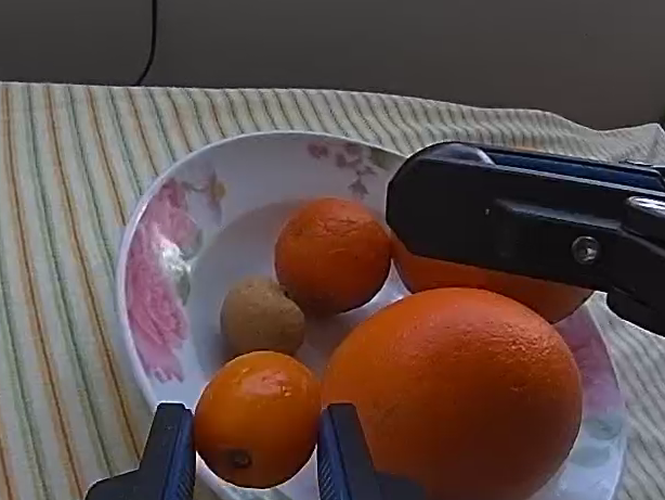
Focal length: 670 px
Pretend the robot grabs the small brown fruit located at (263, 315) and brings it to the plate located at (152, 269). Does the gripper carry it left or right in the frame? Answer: Left
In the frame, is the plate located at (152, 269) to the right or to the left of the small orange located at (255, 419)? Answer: Left
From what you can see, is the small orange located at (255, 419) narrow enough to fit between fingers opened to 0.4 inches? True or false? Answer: False
